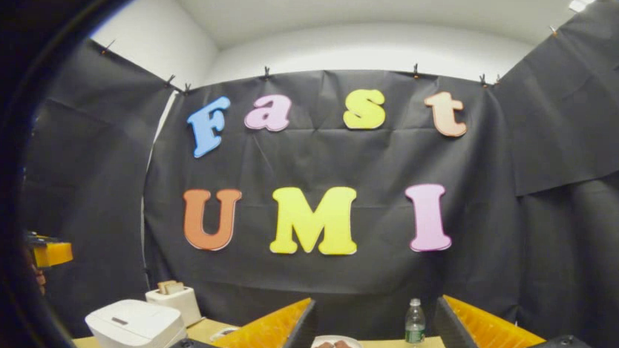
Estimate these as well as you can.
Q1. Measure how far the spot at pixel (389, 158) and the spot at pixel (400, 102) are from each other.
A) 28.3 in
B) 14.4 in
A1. B

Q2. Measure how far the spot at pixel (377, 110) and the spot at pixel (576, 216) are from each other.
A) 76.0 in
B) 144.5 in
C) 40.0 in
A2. C

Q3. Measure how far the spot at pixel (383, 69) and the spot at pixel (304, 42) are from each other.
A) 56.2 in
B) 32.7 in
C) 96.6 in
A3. B

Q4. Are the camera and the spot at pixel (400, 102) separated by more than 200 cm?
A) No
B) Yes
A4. A

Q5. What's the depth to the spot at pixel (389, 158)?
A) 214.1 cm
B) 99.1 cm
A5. B

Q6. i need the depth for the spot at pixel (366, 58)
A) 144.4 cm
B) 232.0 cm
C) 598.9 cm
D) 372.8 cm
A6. A

